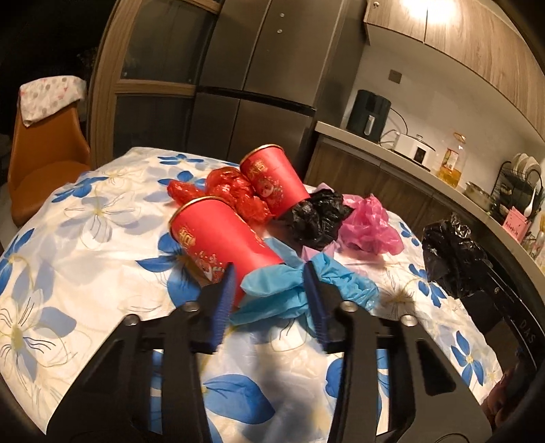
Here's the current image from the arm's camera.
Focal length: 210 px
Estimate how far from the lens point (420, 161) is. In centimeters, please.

The range from the camera to point (420, 161) is 86.9 centimeters.

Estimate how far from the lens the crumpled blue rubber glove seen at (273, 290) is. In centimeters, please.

The range from the camera to the crumpled blue rubber glove seen at (273, 290) is 11.8 centimeters.

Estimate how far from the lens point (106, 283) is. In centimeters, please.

The range from the camera to point (106, 283) is 12.1 centimeters.

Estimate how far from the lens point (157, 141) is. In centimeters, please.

The range from the camera to point (157, 141) is 103.8 centimeters.

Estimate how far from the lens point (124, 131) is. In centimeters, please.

The range from the camera to point (124, 131) is 79.8 centimeters.

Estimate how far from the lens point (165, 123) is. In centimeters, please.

The range from the camera to point (165, 123) is 101.7 centimeters.

